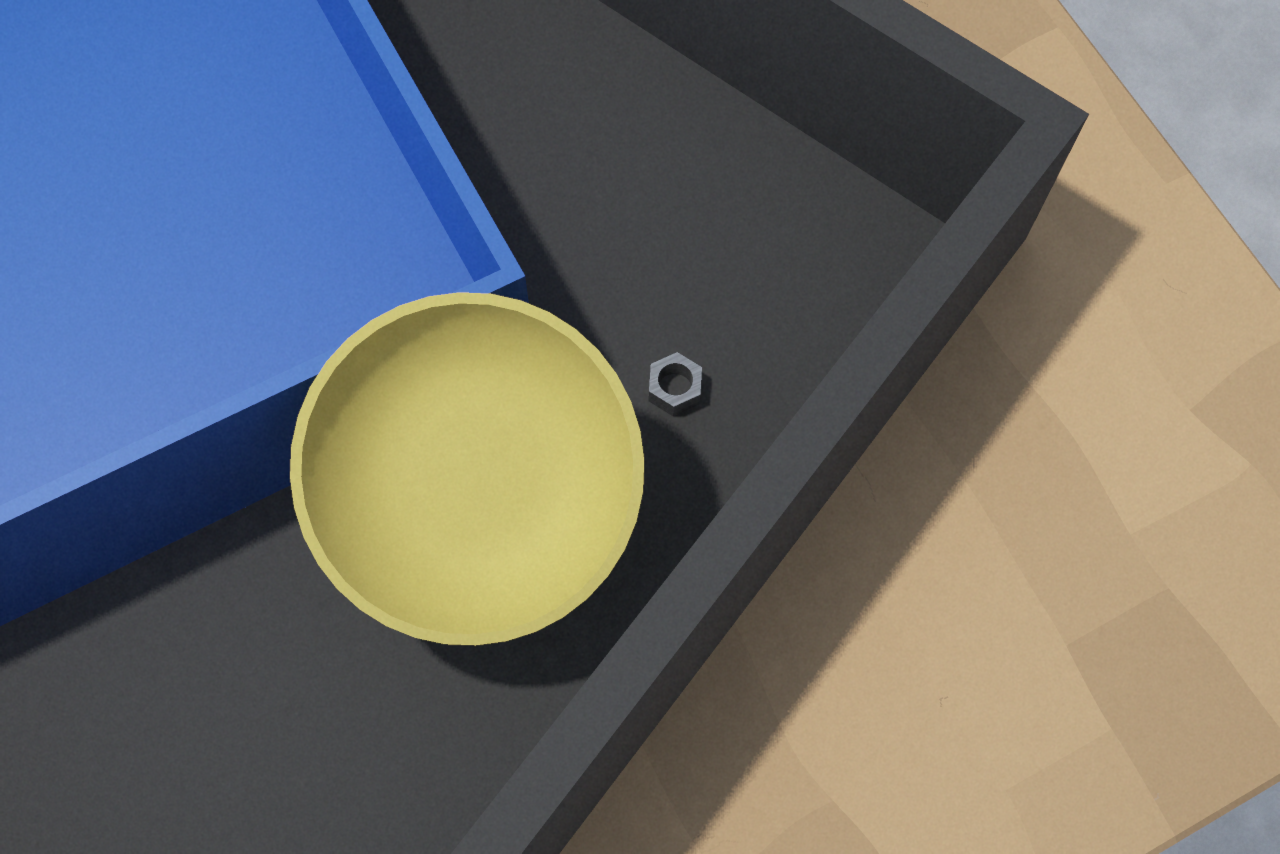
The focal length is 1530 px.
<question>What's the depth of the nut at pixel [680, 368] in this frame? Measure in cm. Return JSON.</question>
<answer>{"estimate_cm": 48.3}</answer>
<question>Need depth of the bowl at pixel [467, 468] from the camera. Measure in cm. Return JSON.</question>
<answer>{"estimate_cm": 43.4}</answer>
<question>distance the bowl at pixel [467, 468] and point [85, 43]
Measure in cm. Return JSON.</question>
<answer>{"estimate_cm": 22.3}</answer>
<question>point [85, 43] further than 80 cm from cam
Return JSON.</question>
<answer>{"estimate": false}</answer>
